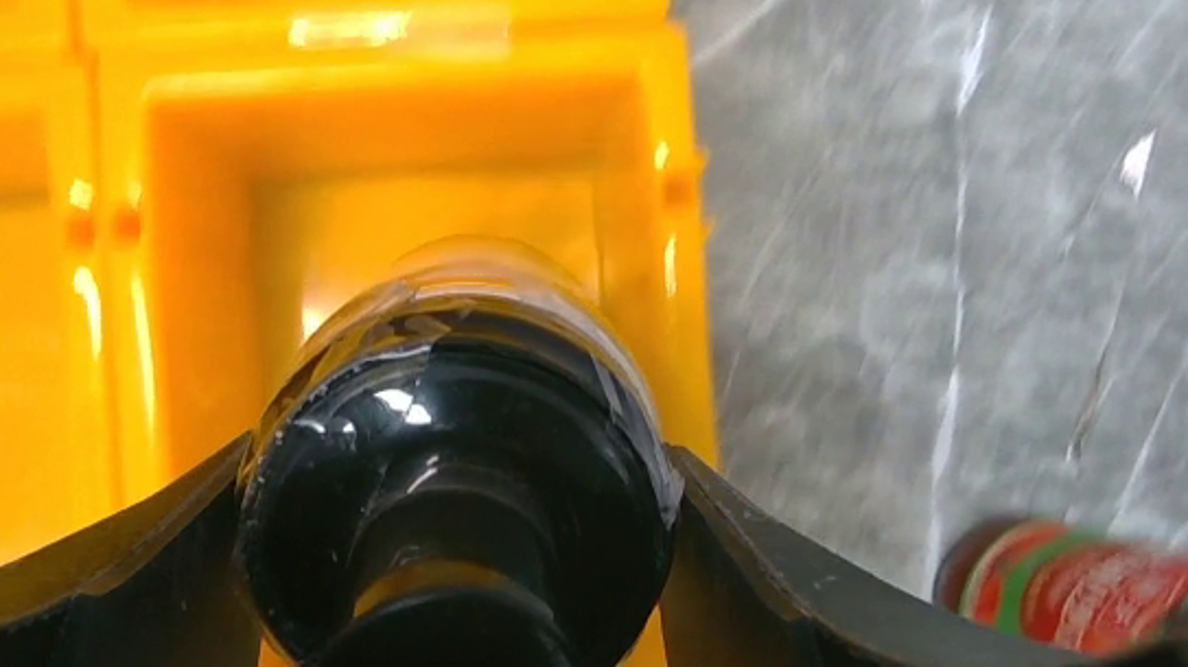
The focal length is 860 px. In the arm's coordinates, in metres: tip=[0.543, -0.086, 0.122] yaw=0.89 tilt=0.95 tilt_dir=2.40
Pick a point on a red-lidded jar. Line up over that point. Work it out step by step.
Red-lidded jar: pixel (1049, 582)
Where the gripper would land: (475, 459)
Gap right in the image ≈ 0.144 m
Gap up in the image ≈ -0.033 m
Image right, in the arm's axes = (cos(yaw), sin(yaw)) = (cos(0.89), sin(0.89)) = (0.629, 0.777)
Image up, in the arm's axes = (-sin(yaw), cos(yaw)) = (-0.777, 0.629)
Move = gap right × image right + gap up × image up = 0.144 × (0.629, 0.777) + (-0.033) × (-0.777, 0.629) = (0.116, 0.091) m
Goal = tip + move = (0.543, -0.086) + (0.116, 0.091) = (0.659, 0.005) m
Length of the move = √(0.116² + 0.091²) = 0.147 m
Lined up already (within 0.02 m)? 0.147 ≥ 0.02, so no
